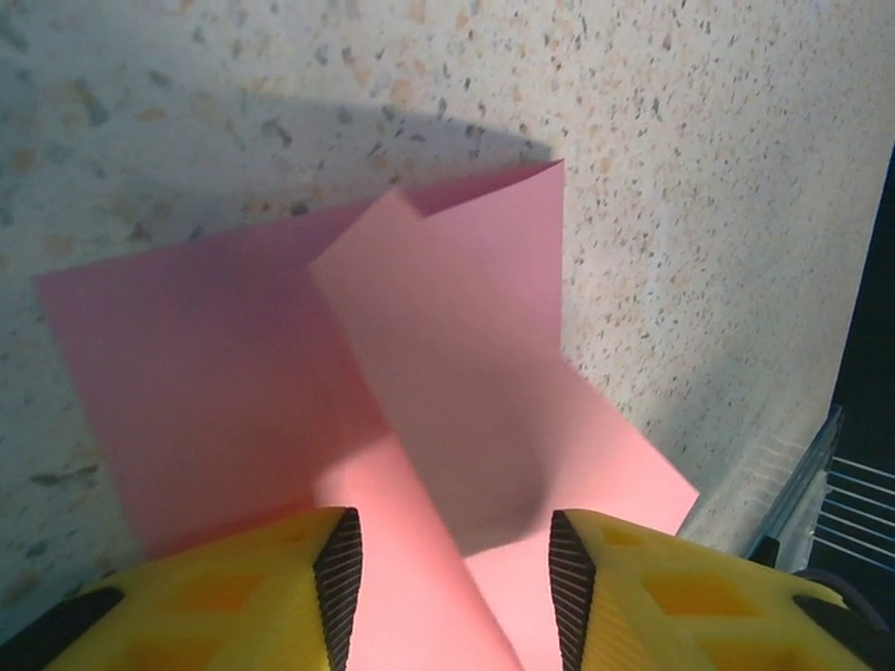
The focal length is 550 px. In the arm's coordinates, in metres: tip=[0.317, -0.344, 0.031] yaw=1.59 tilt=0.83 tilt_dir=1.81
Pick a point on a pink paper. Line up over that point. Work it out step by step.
Pink paper: at (445, 325)
Going straight down, the gripper lands at: (387, 492)
Error right in the image ~ 0.016 m
Error up in the image ~ 0.031 m
Image right, in the arm's axes = (cos(yaw), sin(yaw)) = (cos(1.59), sin(1.59)) = (-0.019, 1.000)
Image up, in the arm's axes = (-sin(yaw), cos(yaw)) = (-1.000, -0.019)
Move = error right * image right + error up * image up = 0.016 * (-0.019, 1.000) + 0.031 * (-1.000, -0.019) = (-0.031, 0.015) m
New position = tip + move = (0.317, -0.344) + (-0.031, 0.015) = (0.286, -0.329) m
Distance to move = sqrt((-0.031)**2 + 0.015**2) = 0.034 m
Lined up before moving (within 0.02 m)? 0.034 >= 0.02, so no
